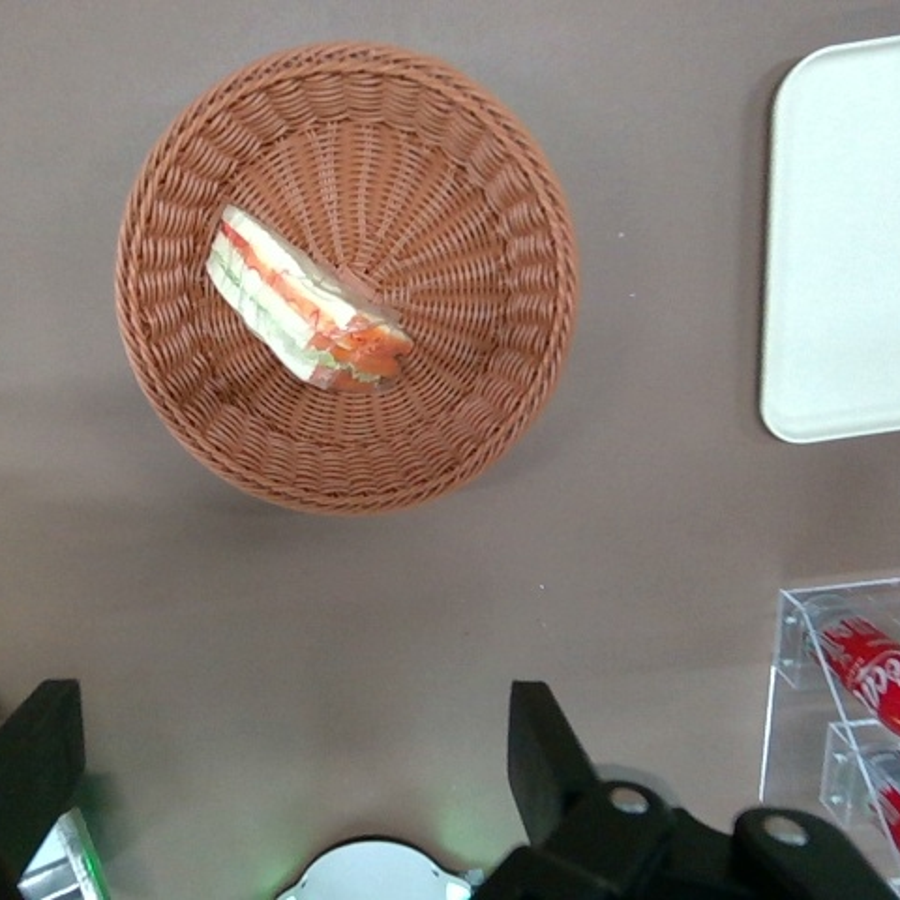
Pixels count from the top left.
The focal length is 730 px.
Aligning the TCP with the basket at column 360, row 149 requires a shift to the right.
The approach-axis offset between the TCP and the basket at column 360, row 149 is 35 cm.
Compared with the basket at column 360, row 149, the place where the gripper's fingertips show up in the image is lower.
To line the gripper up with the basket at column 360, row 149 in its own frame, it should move 2 cm right and 20 cm up.
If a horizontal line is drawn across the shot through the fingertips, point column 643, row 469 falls above it.
